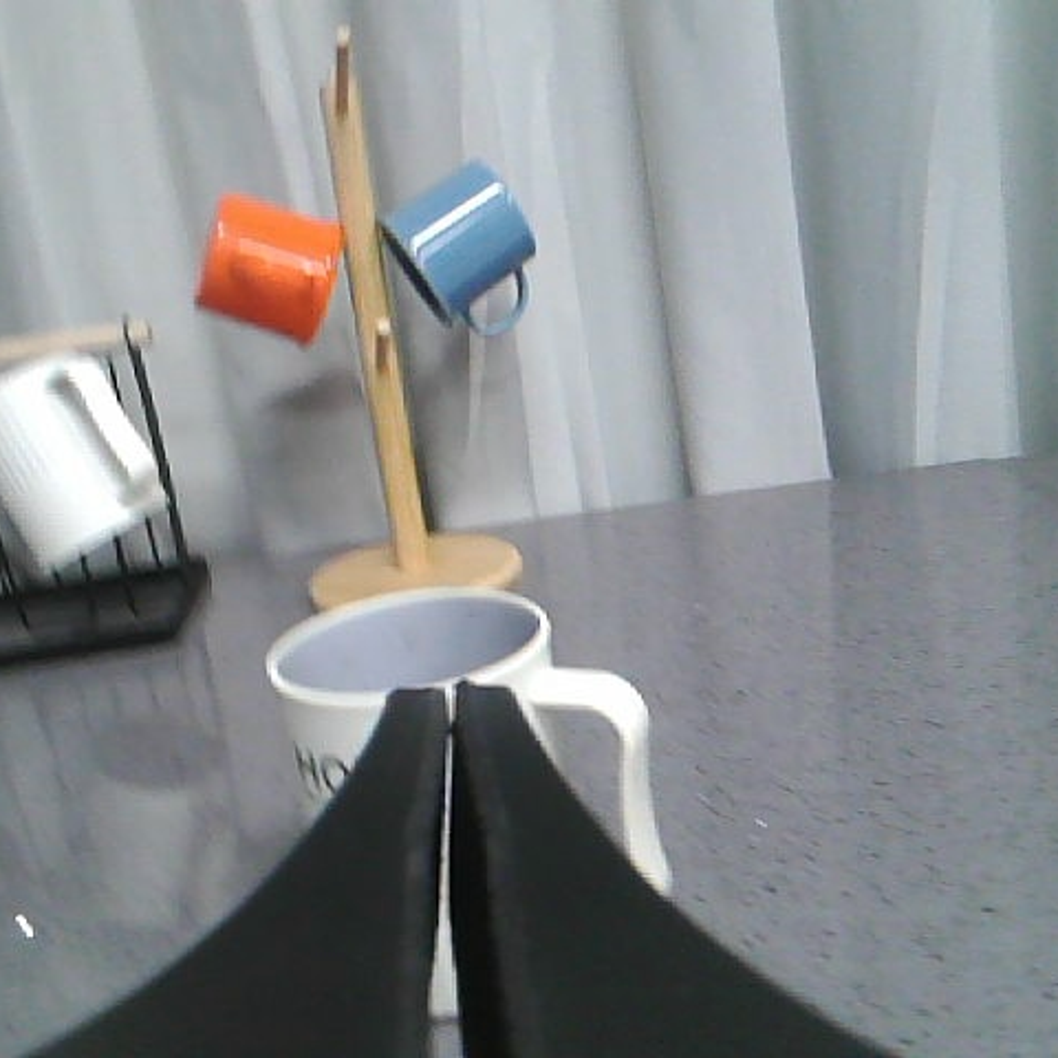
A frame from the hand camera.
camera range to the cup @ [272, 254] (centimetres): 60.0
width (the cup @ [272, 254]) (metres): 0.070
